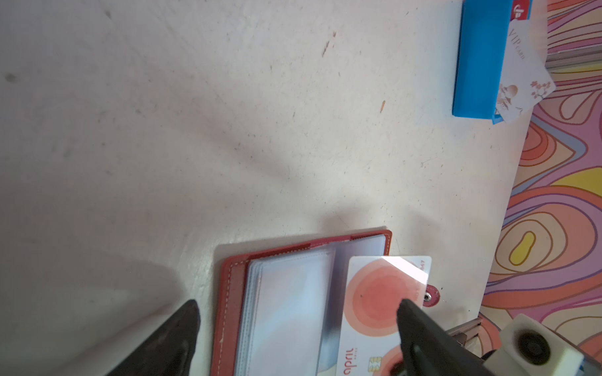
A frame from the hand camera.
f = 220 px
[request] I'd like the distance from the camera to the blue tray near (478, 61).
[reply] 23.2cm
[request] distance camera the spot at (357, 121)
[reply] 15.7cm
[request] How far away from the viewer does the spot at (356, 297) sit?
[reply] 16.6cm
